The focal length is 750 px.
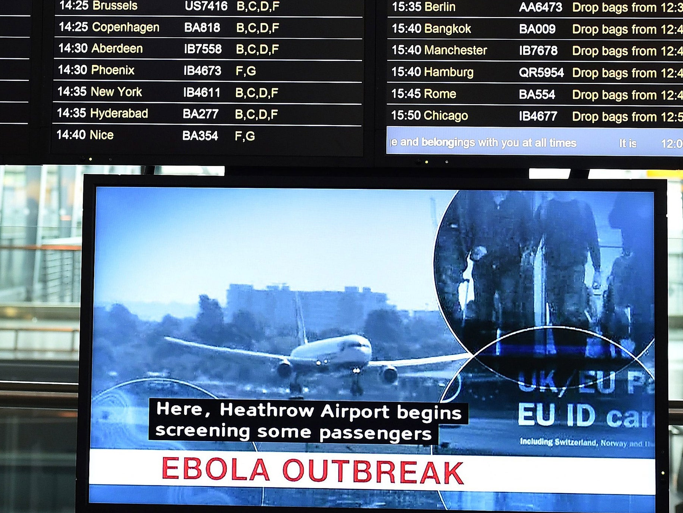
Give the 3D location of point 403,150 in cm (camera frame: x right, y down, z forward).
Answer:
(18, -30, 213)

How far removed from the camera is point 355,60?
84.1 inches

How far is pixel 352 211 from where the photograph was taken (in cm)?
208

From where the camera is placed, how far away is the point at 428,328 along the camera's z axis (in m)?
2.05

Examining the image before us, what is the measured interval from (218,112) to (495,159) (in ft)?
2.62

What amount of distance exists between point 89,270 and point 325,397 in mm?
747

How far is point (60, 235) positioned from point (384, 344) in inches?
237

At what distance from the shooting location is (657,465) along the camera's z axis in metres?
2.02

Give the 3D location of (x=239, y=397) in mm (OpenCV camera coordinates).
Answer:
(-280, 388, 2077)

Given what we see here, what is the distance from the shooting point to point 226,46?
2154 millimetres

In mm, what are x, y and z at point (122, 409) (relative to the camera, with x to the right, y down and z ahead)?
(-607, 425, 2100)

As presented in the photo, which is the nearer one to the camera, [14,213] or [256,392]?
[256,392]

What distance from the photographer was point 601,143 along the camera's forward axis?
208 cm

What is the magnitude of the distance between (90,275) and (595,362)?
1407 millimetres

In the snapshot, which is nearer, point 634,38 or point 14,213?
point 634,38

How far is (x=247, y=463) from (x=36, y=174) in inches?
390

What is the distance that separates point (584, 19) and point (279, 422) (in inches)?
55.6

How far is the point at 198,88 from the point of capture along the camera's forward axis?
2.16m

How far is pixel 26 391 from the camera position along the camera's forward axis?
298 centimetres

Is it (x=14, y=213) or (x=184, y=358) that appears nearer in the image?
(x=184, y=358)

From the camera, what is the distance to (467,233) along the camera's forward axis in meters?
2.06
